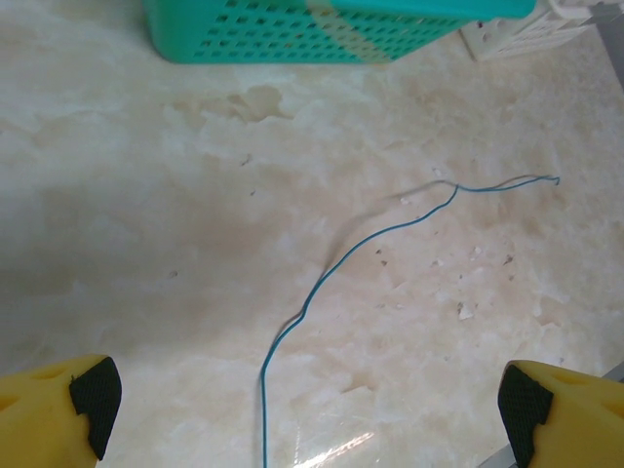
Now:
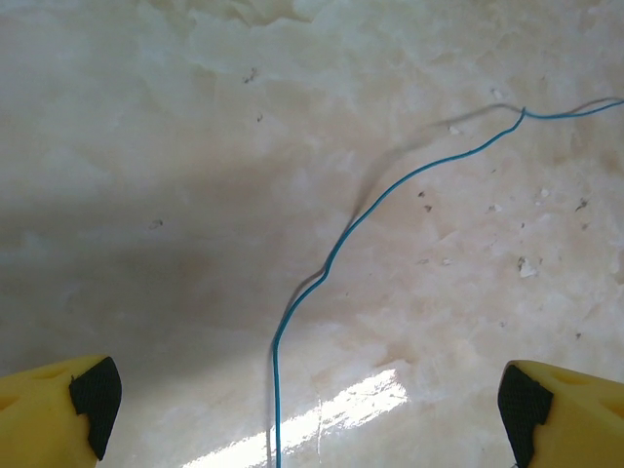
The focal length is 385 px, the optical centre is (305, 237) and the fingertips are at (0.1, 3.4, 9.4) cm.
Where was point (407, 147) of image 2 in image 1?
[367, 215]
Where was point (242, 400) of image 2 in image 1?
[235, 418]
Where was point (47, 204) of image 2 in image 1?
[90, 258]
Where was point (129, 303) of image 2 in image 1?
[149, 337]
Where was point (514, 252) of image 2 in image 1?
[454, 298]
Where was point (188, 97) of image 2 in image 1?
[199, 176]
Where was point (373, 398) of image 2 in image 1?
[341, 419]
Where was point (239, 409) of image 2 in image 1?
[233, 426]
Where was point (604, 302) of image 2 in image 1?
[529, 340]
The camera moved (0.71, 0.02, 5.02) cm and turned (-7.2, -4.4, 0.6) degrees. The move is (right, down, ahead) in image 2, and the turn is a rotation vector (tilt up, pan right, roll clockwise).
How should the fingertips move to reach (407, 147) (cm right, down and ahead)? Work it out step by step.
Same point in image 1: (367, 215)
Lens distortion: small
Without the rotation = (367, 215) rotated by (7.2, 4.4, -0.6) degrees = (399, 164)
Shift in y = 164 - 147 = 17 px
Pixels from centre = 164 - 237 = -73 px
Depth = (focal length × move down - pixels from centre × move ahead) / shift = (385 × 0.02 - (-73) × 5.02) / 17 = (7.7 - (-366.46)) / 17 = 374.16 / 17 = 22.0 cm
Right of the camera = (x - centre x) × depth / focal length = (407 - 305) × 22.0 / 385 = 5.8 cm
Down from the camera = (y - centre y) × depth / focal length = (147 - 237) × 22.0 / 385 = -5.1 cm
From the fingertips = (right, down, depth) - fingertips = (5.8, -5.1, 22.0) - (0.1, 3.4, 9.4) = (5.7, -8.5, 12.6) cm
Is that point where the fingertips would close? no
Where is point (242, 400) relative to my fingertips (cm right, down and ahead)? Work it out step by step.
Same point in image 1: (235, 418)
Lens distortion: small
Without the rotation = (235, 418) rotated by (7.2, 4.4, -0.6) degrees = (269, 361)
Shift in y = 361 - 400 = -39 px
Pixels from centre = 361 - 237 = 124 px
Depth = (focal length × move down - pixels from centre × move ahead) / shift = (385 × 0.02 - 124 × 5.02) / (-39) = (7.7 - 622.48) / (-39) = -614.78 / (-39) = 15.8 cm
Right of the camera = (x - centre x) × depth / focal length = (242 - 305) × 15.8 / 385 = -2.6 cm
Down from the camera = (y - centre y) × depth / focal length = (400 - 237) × 15.8 / 385 = 6.7 cm
From the fingertips = (right, down, depth) - fingertips = (-2.6, 6.7, 15.8) - (0.1, 3.4, 9.4) = (-2.7, 3.3, 6.4) cm
Is that point where the fingertips would close? no
